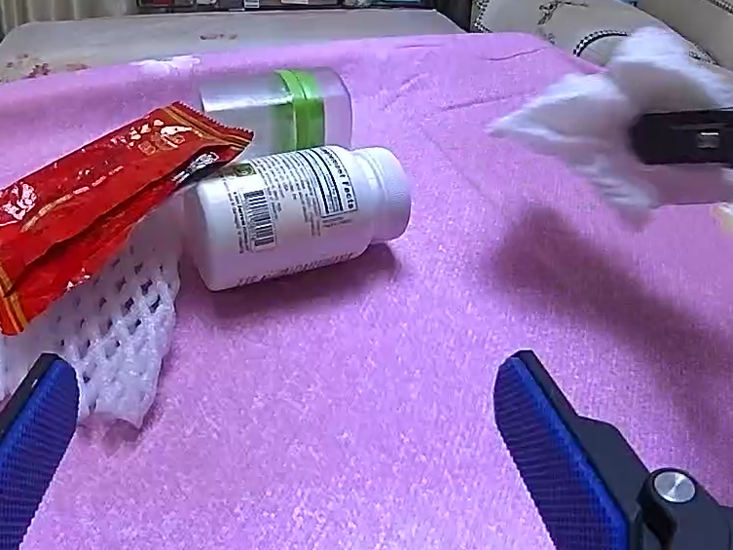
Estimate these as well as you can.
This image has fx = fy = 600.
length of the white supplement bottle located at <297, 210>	9 centimeters.
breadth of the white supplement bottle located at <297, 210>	4 centimeters.
